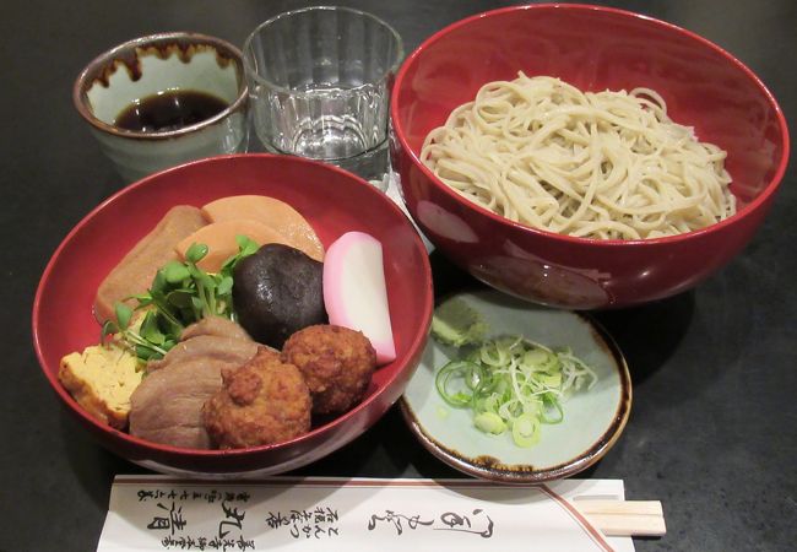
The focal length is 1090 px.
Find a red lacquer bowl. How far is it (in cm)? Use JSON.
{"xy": [199, 188], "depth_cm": 51.5}
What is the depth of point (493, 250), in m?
0.451
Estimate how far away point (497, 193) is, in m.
0.490
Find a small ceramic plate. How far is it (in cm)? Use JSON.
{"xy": [554, 440], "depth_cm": 45.0}
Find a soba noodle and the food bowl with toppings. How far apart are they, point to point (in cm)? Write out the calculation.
Soba noodle: at (580, 161), depth: about 50.5 cm
Food bowl with toppings: at (236, 315), depth: about 46.5 cm
Difference in the image plane: about 16.9 cm
Depth difference = 50.5 - 46.5 = 4.0 cm
Total distance = sqrt(difference in the image plane^2 + depth difference^2) = sqrt(16.9^2 + 4.0^2) = 17.4 cm
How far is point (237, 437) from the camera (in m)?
0.409
